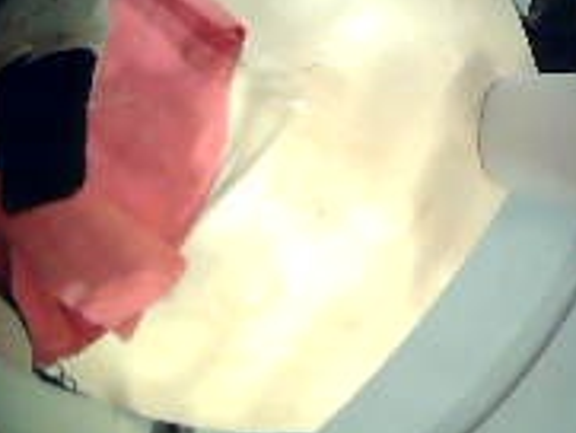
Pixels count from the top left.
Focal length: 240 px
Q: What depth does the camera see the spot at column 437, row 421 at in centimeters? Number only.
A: 48.8
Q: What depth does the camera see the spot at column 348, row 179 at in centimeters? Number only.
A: 21.1
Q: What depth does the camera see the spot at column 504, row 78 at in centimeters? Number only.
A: 19.7
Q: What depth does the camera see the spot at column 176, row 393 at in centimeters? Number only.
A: 24.7
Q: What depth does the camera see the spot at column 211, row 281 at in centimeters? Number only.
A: 21.3
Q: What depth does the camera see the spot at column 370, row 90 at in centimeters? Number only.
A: 18.7
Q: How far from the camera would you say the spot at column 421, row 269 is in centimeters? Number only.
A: 28.1
